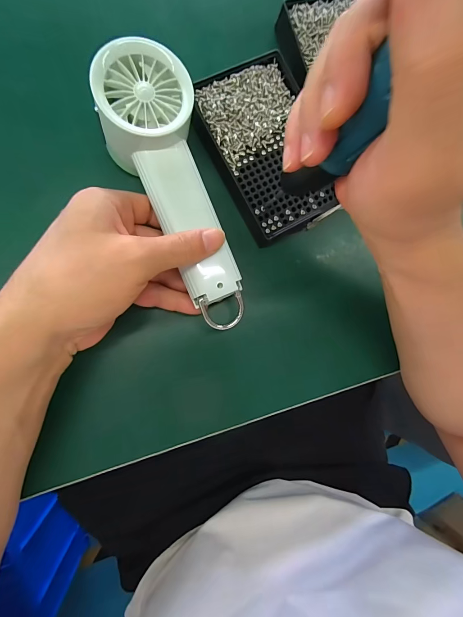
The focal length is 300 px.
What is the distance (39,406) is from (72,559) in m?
0.91

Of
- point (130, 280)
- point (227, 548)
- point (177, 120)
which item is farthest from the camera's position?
point (227, 548)

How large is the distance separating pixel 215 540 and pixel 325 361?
0.20 m

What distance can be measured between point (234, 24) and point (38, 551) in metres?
0.99

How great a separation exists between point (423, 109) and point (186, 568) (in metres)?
0.34

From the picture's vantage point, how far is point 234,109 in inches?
9.51

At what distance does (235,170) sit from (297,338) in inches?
6.26

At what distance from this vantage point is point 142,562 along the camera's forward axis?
0.36 metres

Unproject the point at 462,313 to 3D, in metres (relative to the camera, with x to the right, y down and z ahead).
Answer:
(0.141, 0.003, 0.183)

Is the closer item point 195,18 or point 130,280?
point 130,280

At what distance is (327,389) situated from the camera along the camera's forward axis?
271 mm

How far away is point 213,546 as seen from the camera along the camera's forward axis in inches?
10.90

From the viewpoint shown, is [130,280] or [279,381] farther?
[279,381]

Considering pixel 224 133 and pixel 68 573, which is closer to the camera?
pixel 224 133

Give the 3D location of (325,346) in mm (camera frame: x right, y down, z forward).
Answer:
(87, 35, 278)

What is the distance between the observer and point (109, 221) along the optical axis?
0.562ft

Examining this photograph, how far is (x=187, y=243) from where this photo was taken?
18.7 centimetres

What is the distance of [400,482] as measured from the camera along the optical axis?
0.29m

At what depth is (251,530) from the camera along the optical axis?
29.3 cm

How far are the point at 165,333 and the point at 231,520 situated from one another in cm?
20.8

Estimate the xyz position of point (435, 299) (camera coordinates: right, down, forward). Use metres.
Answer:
(0.124, -0.006, 0.181)

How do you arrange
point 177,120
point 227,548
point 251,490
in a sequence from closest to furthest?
1. point 177,120
2. point 227,548
3. point 251,490

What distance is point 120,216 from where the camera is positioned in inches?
7.42
